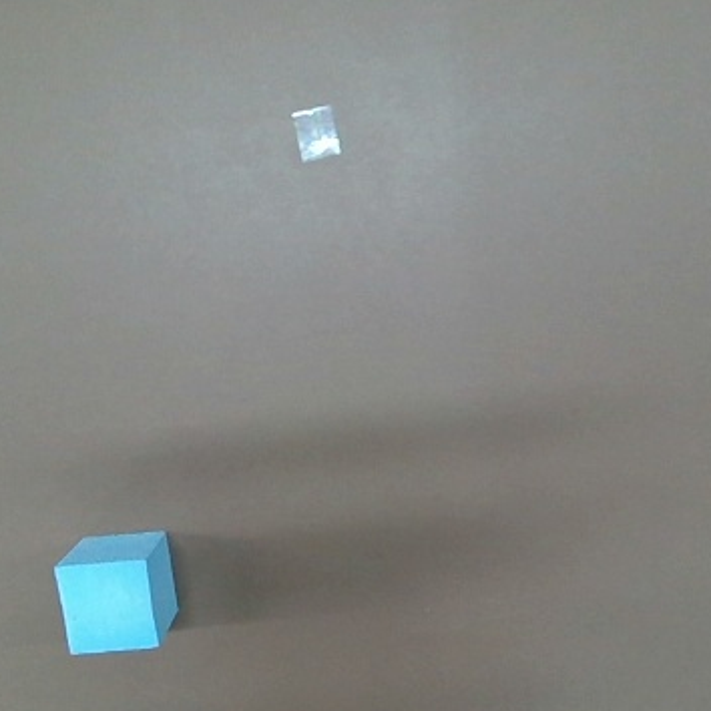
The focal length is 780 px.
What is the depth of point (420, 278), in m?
0.508
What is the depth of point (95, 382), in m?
0.524
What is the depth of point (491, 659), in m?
0.570
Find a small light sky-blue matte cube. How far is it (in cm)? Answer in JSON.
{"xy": [113, 579], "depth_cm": 49.6}
